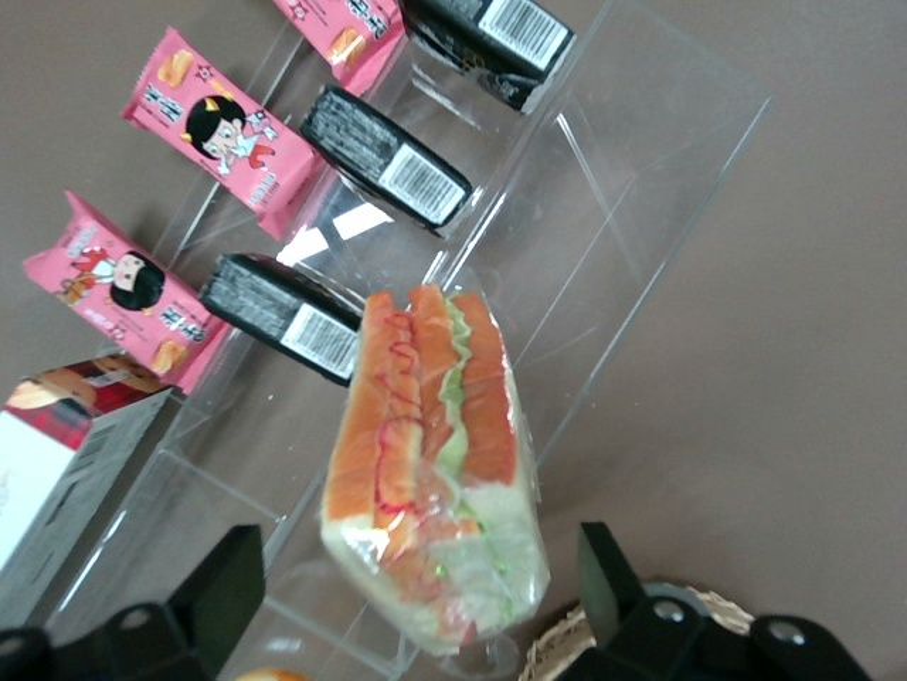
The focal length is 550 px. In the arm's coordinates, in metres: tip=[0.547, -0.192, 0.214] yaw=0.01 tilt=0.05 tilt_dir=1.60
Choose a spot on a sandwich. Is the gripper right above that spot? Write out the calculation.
Sandwich: pixel (432, 468)
Going straight down, the gripper lands at: (425, 529)
Offset right in the picture ≈ 0.004 m
Offset up in the picture ≈ 0.025 m
Picture right, in the arm's axes = (cos(yaw), sin(yaw)) = (cos(0.01), sin(0.01)) = (1.000, 0.010)
Picture up, in the arm's axes = (-sin(yaw), cos(yaw)) = (-0.010, 1.000)
Move = offset right × picture right + offset up × picture up = 0.004 × (1.000, 0.010) + 0.025 × (-0.010, 1.000) = (0.004, 0.025) m
Goal = tip + move = (0.547, -0.192) + (0.004, 0.025) = (0.551, -0.167) m
Length of the move = √(0.004² + 0.025²) = 0.025 m
Lined up (within 0.02 m)? 0.025 ≥ 0.02, so no
